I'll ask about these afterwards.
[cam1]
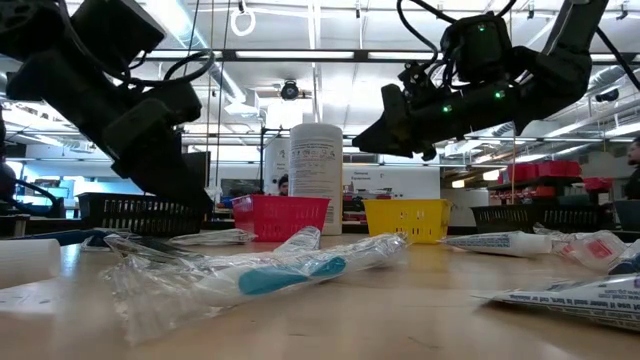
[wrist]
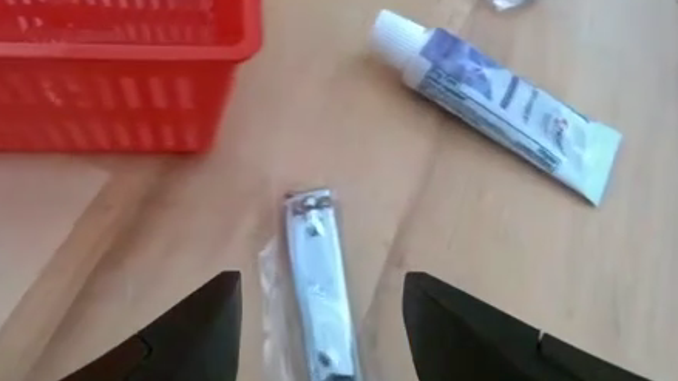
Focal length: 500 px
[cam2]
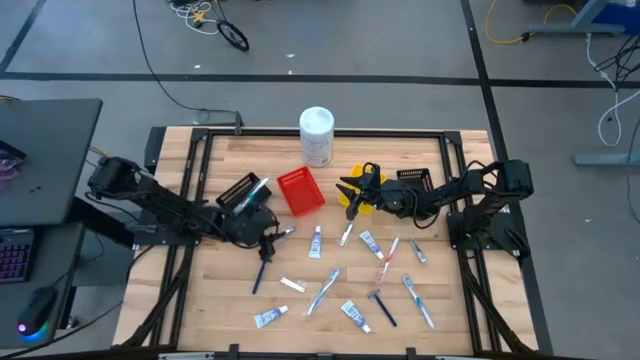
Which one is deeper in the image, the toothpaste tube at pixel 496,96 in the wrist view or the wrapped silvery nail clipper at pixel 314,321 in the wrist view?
The toothpaste tube
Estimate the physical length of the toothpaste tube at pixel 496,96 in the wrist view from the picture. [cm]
10.2 centimeters
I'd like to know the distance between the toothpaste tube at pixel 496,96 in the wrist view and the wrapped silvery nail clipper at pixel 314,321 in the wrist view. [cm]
10.6 centimeters
